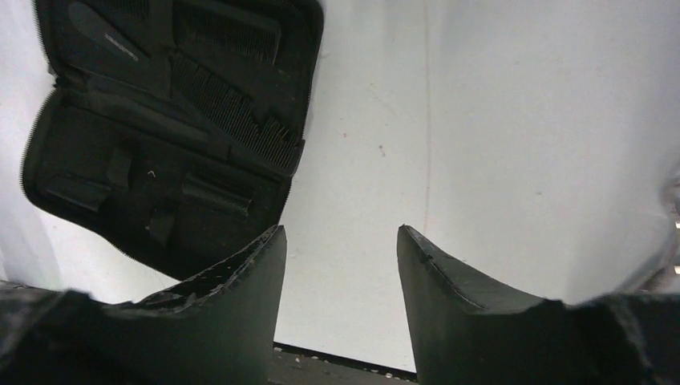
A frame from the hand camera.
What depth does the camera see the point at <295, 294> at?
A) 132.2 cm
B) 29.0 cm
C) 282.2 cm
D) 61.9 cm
B)
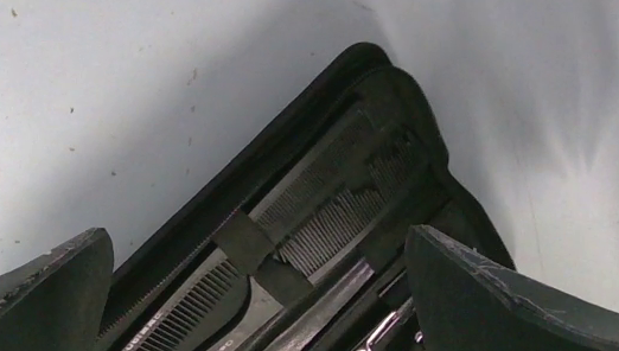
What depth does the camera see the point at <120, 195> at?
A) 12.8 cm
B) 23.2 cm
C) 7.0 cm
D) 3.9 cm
B)
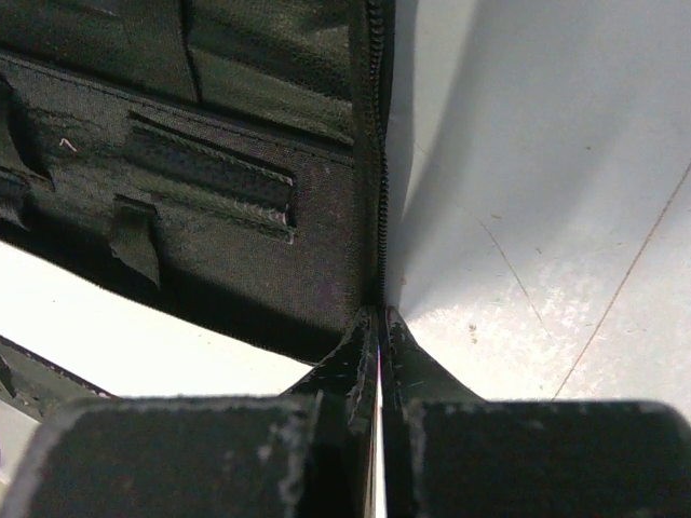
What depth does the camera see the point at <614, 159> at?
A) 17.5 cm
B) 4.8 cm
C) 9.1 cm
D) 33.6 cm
C)
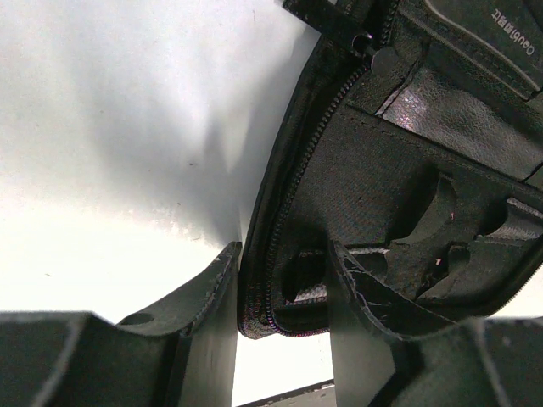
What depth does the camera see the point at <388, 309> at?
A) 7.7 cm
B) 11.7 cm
A)
